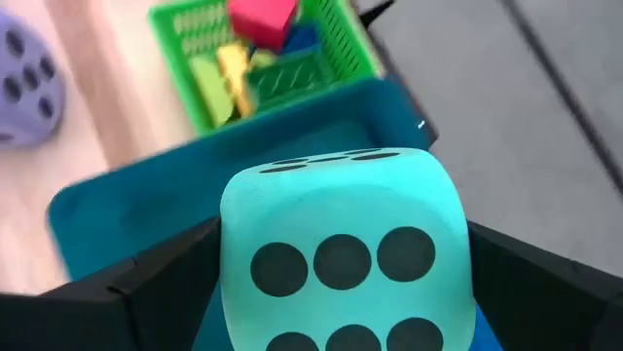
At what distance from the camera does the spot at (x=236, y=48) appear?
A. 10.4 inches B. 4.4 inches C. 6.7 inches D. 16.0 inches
A.

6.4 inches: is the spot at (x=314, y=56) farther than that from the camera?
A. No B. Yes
B.

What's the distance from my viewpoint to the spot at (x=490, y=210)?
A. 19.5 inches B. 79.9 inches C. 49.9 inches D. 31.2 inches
C.

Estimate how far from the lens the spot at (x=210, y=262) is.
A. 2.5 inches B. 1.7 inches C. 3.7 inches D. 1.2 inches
C.

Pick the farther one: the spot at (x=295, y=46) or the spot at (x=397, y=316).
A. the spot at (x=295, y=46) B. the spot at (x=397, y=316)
A.

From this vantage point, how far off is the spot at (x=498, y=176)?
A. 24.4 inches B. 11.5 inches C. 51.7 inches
C.

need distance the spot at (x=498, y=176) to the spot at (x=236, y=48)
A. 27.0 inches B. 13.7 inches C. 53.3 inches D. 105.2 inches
C.

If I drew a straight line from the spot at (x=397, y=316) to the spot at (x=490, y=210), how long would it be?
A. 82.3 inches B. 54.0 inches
B.

